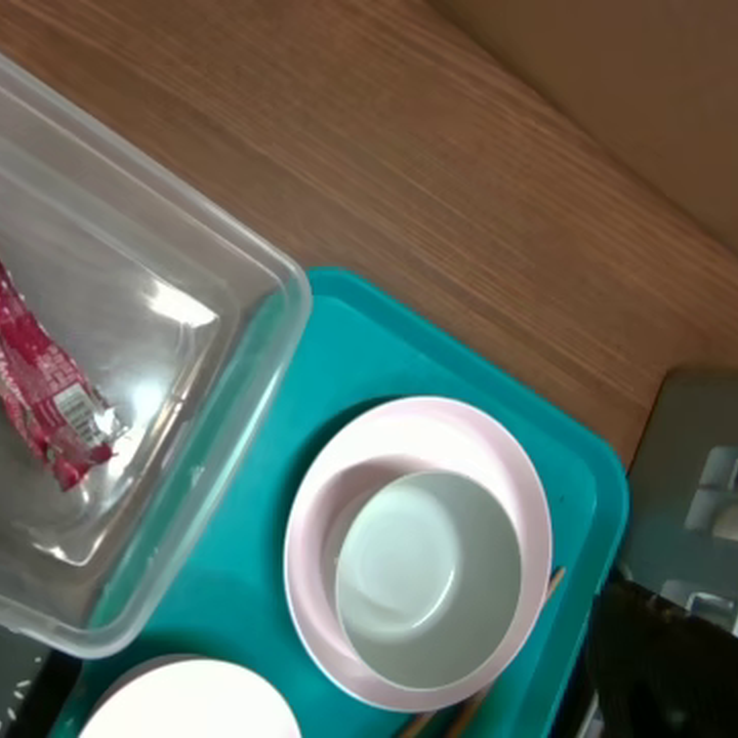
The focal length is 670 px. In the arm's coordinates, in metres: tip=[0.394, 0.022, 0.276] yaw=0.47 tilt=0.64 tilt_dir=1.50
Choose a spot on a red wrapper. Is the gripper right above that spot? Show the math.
Red wrapper: at (56, 408)
Where the gripper would land: (89, 477)
Gap right in the picture: about -0.017 m
Gap up in the picture: about 0.033 m
Picture right, in the arm's axes = (cos(yaw), sin(yaw)) = (cos(0.47), sin(0.47)) = (0.892, 0.453)
Picture up, in the arm's axes = (-sin(yaw), cos(yaw)) = (-0.453, 0.892)
Move = gap right * picture right + gap up * picture up = -0.017 * (0.892, 0.453) + 0.033 * (-0.453, 0.892) = (-0.030, 0.022) m
Goal = tip + move = (0.394, 0.022) + (-0.030, 0.022) = (0.364, 0.044) m
Distance to move = sqrt((-0.030)^2 + 0.022^2) = 0.037 m
Lined up (within 0.02 m)? 0.037 >= 0.02, so no
